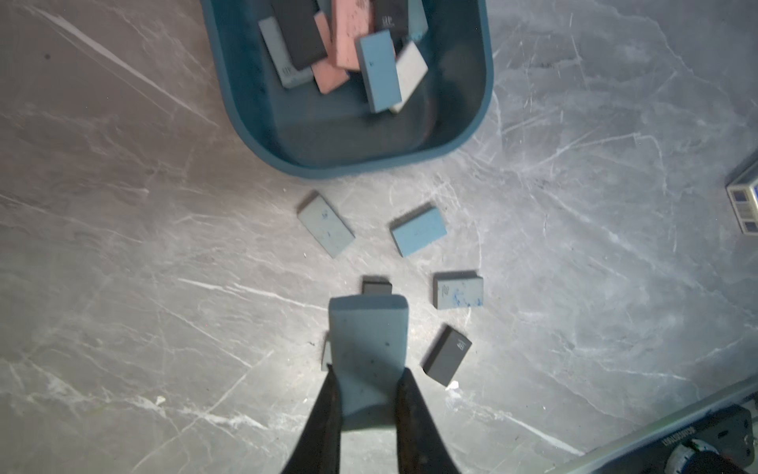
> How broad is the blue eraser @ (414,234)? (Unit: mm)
I'd estimate 24 mm.
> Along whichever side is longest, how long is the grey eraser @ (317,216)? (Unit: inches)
1.7 in.
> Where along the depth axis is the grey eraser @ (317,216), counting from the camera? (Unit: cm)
It's about 21.1 cm away.
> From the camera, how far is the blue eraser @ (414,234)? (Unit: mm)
It's about 226 mm away.
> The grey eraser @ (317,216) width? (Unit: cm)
Something like 2.4 cm.
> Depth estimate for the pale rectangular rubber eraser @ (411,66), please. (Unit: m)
Estimated at 0.210 m.
